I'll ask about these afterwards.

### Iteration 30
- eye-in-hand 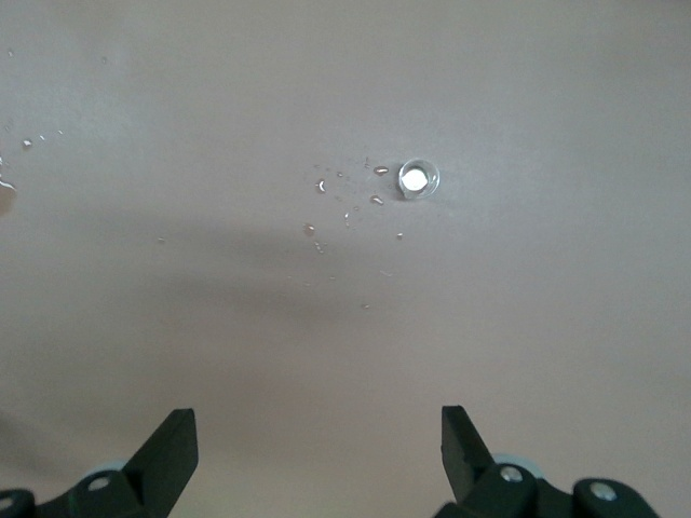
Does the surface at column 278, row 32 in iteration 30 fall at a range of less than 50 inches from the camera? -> Yes
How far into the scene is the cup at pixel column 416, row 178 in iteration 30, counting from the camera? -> 22.8 inches

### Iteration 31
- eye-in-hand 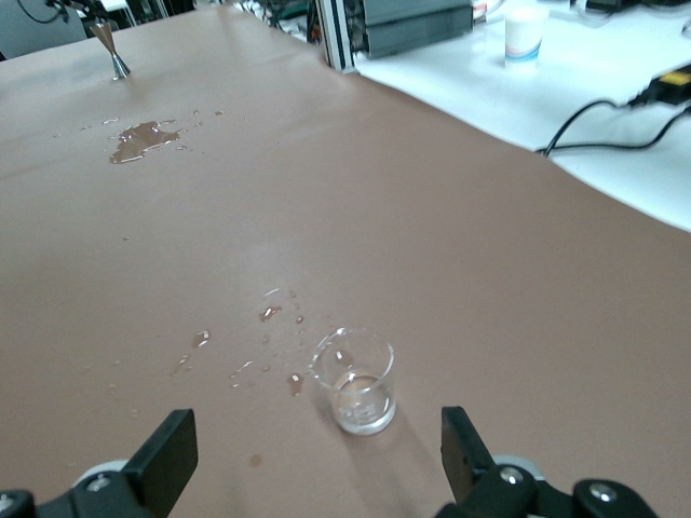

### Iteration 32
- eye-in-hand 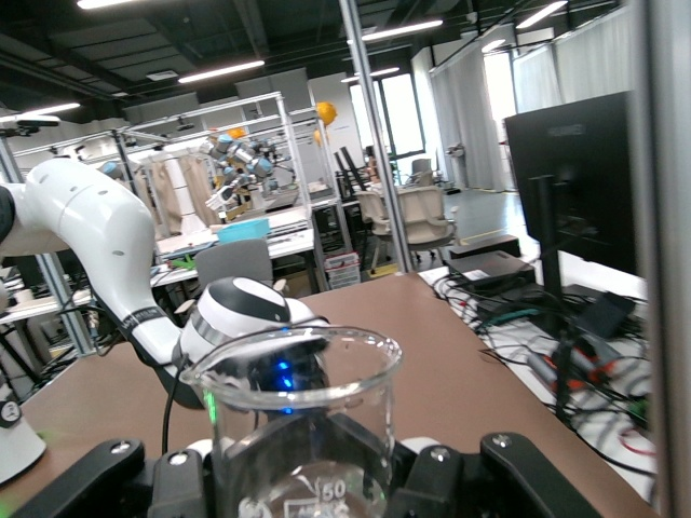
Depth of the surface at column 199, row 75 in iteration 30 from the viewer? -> 22.5 inches
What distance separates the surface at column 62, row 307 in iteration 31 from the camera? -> 16.9 inches
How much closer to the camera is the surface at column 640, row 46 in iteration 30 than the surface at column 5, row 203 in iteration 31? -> 3.6 inches
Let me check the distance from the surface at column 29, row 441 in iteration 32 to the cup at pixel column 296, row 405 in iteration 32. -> 40.2 inches
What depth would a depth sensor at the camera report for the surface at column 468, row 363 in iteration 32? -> 32.8 inches
